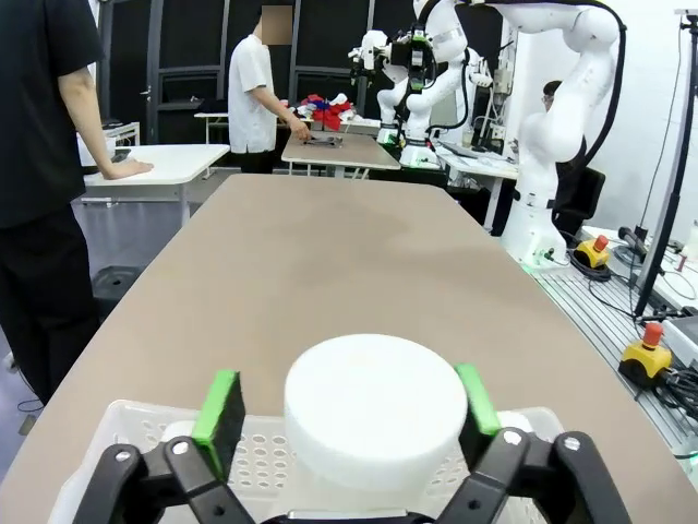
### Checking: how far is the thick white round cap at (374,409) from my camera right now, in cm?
9.5 centimetres.

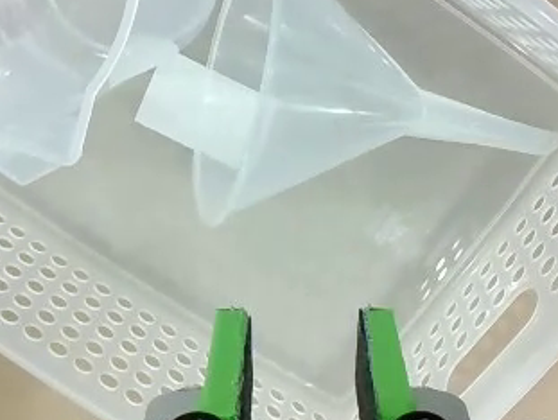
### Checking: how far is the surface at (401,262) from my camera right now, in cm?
28.6 centimetres.

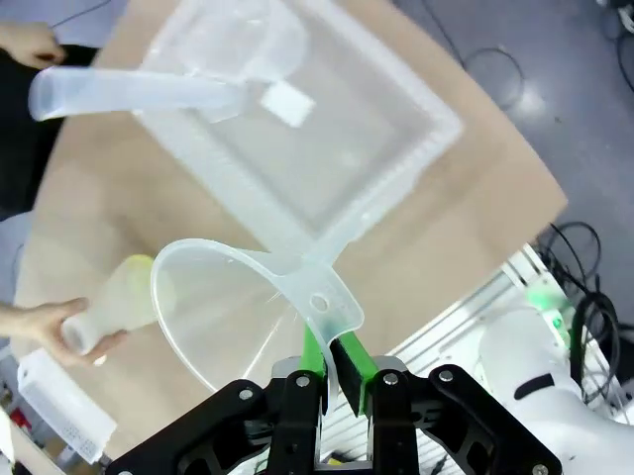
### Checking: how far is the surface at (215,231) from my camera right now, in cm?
45.3 centimetres.

